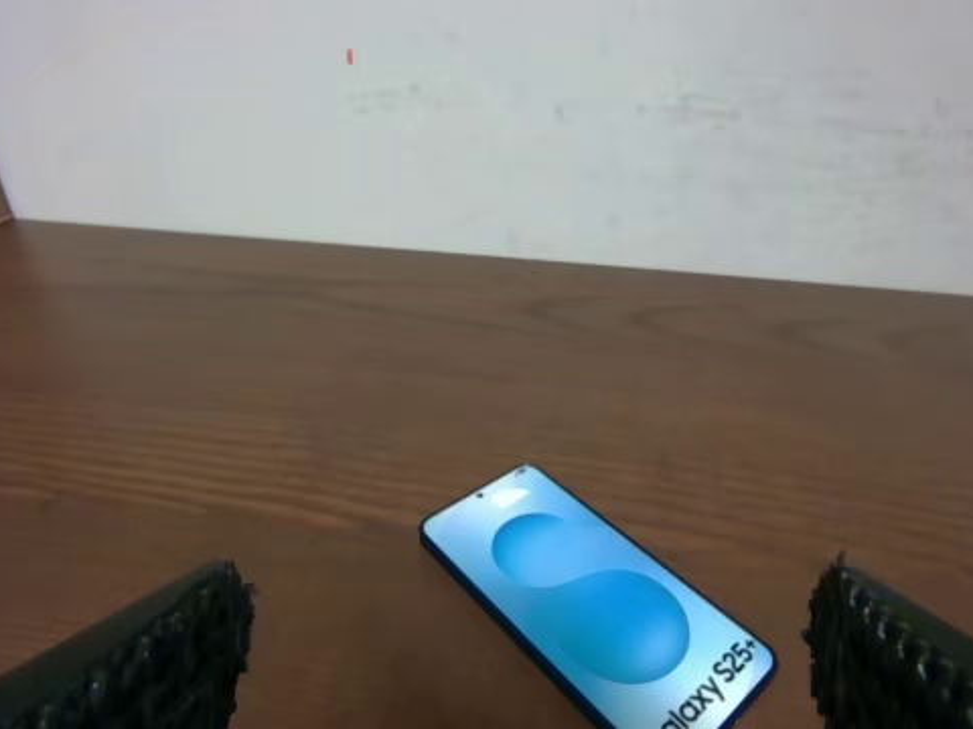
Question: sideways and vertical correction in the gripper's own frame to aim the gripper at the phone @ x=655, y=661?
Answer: Right by 0.048 m, then down by 0.148 m.

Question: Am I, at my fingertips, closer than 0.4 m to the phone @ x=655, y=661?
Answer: Yes.

